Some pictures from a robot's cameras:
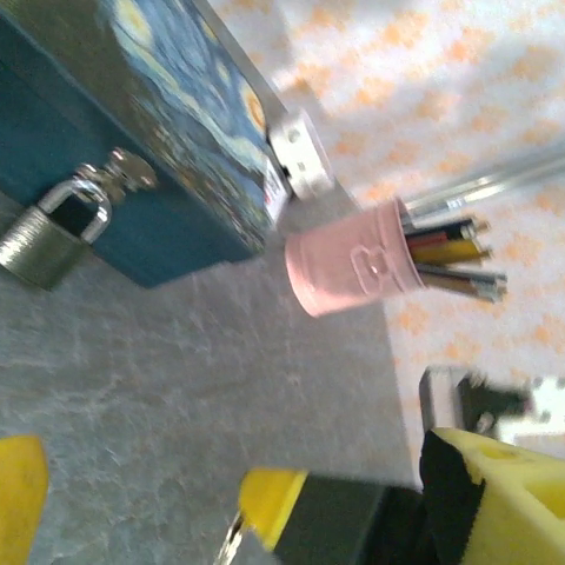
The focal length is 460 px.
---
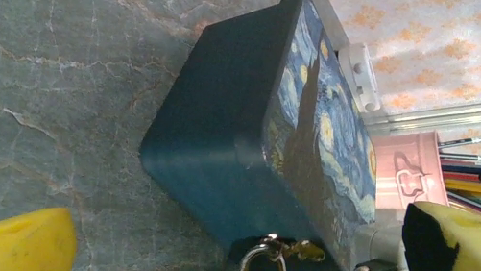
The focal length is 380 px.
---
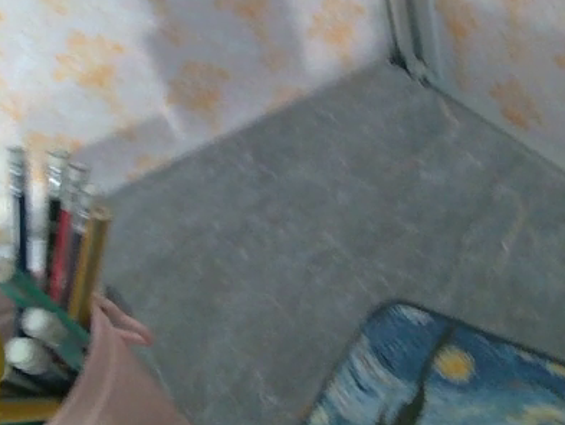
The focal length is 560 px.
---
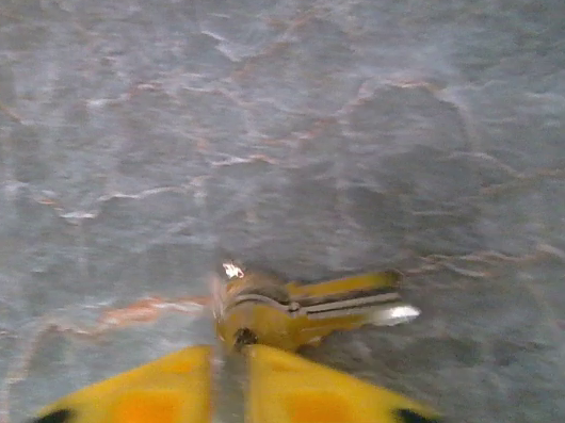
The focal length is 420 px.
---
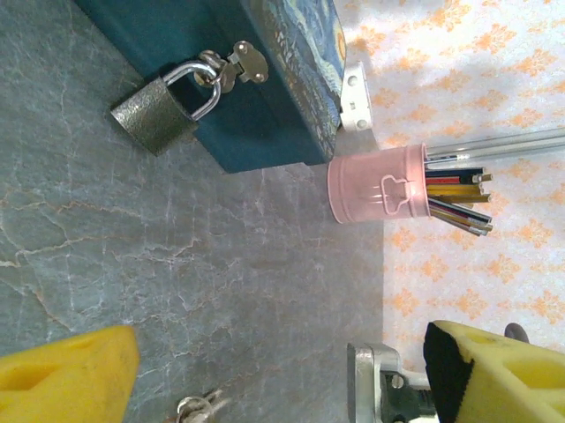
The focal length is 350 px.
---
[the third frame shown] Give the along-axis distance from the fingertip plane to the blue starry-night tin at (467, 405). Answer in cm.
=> That'd be 6.4 cm.
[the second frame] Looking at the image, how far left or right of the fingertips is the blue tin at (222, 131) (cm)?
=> Looks like 0.8 cm left.
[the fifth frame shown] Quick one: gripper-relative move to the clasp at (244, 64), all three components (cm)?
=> To get to the clasp at (244, 64): 1.8 cm left, 6.4 cm up and 10.4 cm forward.
